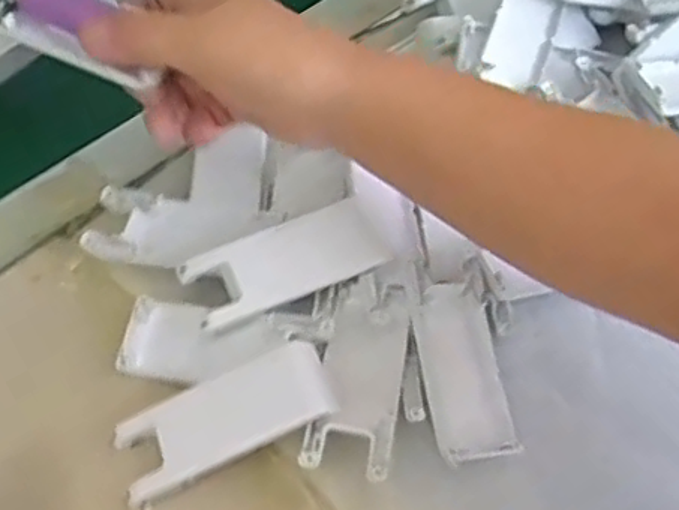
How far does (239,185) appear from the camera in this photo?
47.1cm

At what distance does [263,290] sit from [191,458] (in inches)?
3.36

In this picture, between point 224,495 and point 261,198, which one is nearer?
point 224,495

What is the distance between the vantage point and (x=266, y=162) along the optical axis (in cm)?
47.9

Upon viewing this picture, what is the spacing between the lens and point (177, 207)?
0.459 meters

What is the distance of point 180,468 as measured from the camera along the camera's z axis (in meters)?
0.387

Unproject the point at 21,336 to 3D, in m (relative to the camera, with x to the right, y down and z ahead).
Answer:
(-0.162, 0.042, 0.440)

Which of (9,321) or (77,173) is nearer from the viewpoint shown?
(9,321)

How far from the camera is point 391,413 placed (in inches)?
15.60

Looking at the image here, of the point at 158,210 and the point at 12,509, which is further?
the point at 158,210

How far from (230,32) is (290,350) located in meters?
0.145

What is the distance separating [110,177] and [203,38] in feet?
0.487

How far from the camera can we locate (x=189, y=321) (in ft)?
1.401

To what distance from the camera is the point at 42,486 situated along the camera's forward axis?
15.70 inches

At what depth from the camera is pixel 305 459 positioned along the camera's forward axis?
14.87 inches

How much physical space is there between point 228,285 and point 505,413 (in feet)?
0.482

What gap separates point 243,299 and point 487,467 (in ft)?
0.455

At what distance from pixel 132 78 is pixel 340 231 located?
12.1 centimetres

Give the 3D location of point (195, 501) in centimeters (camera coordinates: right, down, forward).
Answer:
(-6.6, 11.2, 39.5)

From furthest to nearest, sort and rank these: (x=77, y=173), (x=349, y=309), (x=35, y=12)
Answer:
1. (x=77, y=173)
2. (x=349, y=309)
3. (x=35, y=12)

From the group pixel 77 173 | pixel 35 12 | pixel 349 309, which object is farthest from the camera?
pixel 77 173

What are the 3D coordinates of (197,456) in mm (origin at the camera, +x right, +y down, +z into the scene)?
(-64, 90, 388)

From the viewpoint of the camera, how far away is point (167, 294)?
0.436 metres
